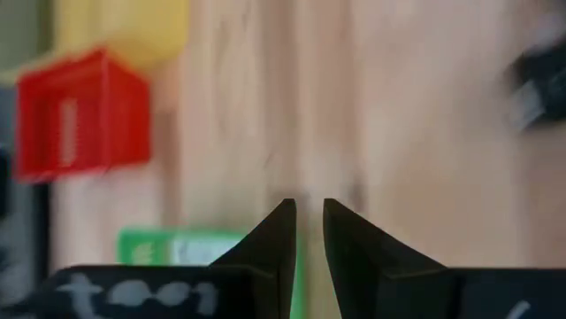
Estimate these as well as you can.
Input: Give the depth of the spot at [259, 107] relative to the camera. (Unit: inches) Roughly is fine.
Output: 10 in.
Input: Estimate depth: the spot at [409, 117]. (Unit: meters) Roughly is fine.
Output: 0.20 m.
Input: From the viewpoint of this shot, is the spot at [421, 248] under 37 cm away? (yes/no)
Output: Yes.
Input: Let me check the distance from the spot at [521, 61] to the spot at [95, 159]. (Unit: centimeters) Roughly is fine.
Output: 39 cm.
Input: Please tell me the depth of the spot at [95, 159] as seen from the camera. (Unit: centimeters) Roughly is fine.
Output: 33 cm.
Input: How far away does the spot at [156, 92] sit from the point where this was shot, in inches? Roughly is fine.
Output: 12 in.
